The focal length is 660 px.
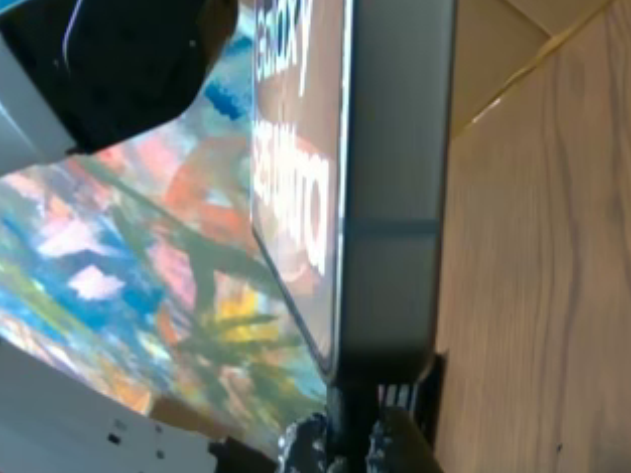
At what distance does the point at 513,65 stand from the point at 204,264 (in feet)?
2.280

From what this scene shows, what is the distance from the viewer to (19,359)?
394mm

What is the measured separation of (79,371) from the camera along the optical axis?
1690 millimetres

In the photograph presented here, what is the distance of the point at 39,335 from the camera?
159.8cm

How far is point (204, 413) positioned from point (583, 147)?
1.328m

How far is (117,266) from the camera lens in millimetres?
1306

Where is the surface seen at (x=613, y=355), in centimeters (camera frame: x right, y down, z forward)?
(18.8, 7.5, 40.6)

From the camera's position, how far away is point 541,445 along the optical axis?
420mm

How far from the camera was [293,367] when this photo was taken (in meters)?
1.408

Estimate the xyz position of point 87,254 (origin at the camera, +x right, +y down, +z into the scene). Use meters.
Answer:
(-0.445, 0.035, 1.297)

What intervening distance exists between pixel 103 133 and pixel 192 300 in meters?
1.104

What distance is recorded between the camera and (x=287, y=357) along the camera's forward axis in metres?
1.383

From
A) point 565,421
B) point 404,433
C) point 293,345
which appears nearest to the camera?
point 404,433

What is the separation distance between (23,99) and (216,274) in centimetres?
101.1

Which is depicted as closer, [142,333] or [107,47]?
[107,47]

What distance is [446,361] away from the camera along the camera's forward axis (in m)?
0.578

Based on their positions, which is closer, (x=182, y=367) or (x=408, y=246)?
(x=408, y=246)

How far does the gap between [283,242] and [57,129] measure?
0.624ft

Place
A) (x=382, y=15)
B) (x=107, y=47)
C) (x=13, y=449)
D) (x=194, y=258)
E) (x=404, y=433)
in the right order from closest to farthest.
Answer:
(x=382, y=15), (x=404, y=433), (x=107, y=47), (x=13, y=449), (x=194, y=258)

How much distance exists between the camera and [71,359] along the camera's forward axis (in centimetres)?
164.4

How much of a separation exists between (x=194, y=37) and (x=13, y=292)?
1.407 metres

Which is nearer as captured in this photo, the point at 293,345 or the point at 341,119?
the point at 341,119

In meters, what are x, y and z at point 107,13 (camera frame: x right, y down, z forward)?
(-0.073, -0.079, 0.231)
